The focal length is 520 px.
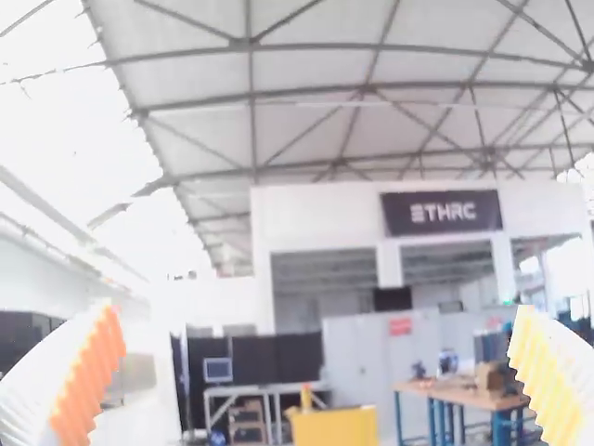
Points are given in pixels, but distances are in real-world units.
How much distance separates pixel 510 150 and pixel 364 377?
3.097m

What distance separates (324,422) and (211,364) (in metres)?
3.038

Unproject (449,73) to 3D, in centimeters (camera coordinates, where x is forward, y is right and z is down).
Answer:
(354.1, 96.1, -117.4)

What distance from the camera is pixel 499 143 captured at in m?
4.767

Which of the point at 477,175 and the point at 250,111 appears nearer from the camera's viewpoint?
the point at 250,111

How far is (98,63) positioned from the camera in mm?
2745

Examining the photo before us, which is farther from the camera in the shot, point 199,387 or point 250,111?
point 199,387

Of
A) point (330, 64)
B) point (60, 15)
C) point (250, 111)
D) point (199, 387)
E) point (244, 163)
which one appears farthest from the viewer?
point (199, 387)

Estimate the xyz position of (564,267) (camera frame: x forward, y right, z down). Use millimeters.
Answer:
(5269, 2810, 400)

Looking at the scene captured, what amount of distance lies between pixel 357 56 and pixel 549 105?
6.365ft

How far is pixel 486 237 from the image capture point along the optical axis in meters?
5.105

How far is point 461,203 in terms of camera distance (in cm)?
517.9

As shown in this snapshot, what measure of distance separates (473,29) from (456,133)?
1626 millimetres

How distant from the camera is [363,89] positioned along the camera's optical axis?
3.663m

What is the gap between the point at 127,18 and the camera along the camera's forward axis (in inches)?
97.95

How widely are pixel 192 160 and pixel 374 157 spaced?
5.700 ft

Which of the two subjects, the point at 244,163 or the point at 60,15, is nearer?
the point at 60,15

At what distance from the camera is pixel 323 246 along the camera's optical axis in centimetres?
509.1

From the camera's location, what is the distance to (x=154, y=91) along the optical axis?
10.915 ft

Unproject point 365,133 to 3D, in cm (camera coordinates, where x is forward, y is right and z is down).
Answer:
(442.5, 39.5, -86.6)

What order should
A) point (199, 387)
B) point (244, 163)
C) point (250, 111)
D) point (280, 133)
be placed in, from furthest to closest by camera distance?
point (199, 387)
point (244, 163)
point (280, 133)
point (250, 111)

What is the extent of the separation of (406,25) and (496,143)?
7.411 feet

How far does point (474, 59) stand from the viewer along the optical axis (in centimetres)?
334.8
